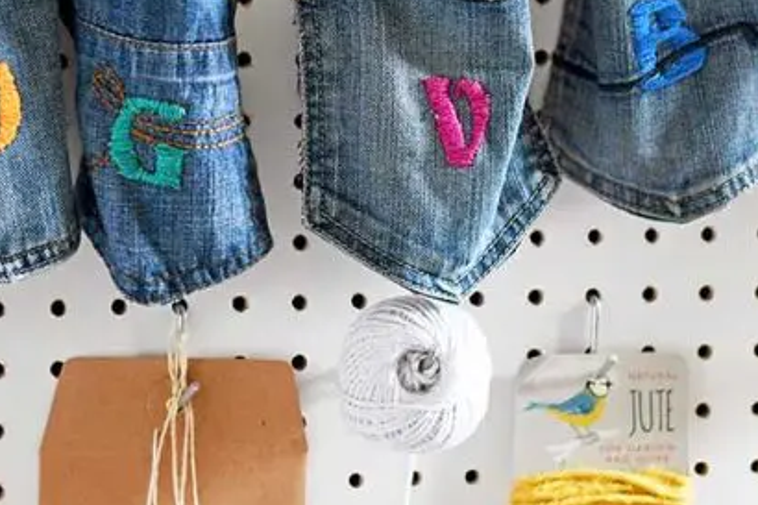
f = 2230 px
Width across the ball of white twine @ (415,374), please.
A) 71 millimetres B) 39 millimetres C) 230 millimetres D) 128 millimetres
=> A
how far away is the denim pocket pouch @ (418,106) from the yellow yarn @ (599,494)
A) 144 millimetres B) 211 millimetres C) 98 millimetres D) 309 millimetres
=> B
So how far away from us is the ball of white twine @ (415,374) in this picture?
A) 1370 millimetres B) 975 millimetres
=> B
